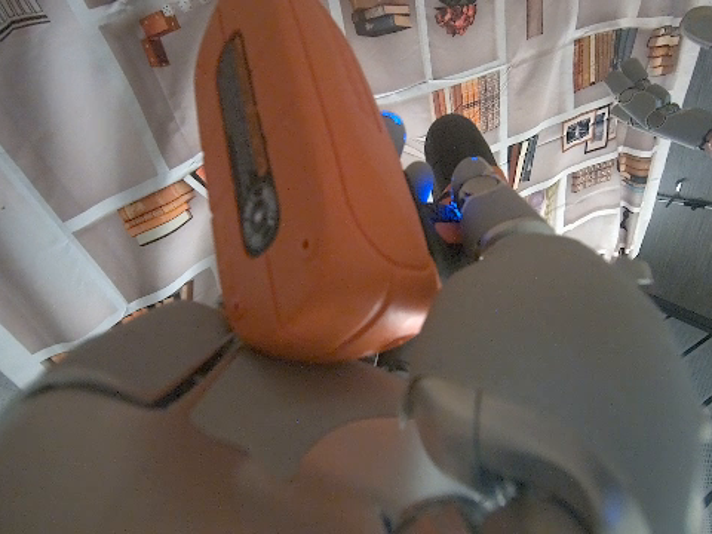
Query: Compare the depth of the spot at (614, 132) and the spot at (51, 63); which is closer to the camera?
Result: The spot at (51, 63)
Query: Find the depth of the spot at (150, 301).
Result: 628 mm
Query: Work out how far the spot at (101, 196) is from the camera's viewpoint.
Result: 542 mm
